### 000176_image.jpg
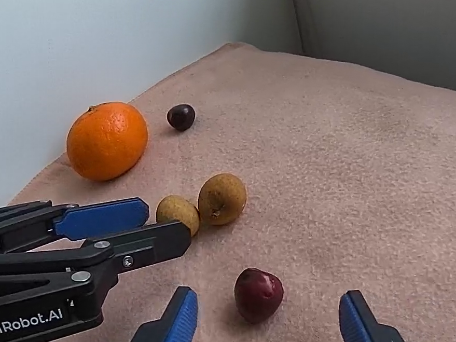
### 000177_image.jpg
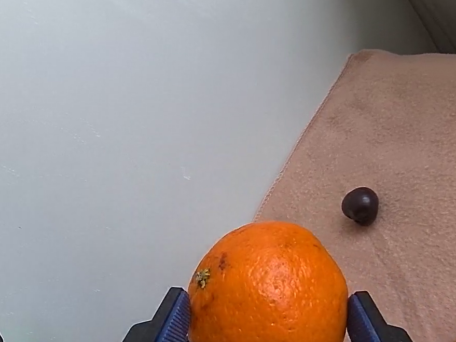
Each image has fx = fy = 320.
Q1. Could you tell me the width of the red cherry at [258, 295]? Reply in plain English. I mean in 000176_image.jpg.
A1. Around 0.9 inches, I'd say.

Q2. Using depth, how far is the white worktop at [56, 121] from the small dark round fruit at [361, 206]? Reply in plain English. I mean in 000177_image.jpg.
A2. It comes to 7.9 inches.

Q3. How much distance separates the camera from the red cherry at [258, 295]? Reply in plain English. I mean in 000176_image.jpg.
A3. 5.3 inches from the camera.

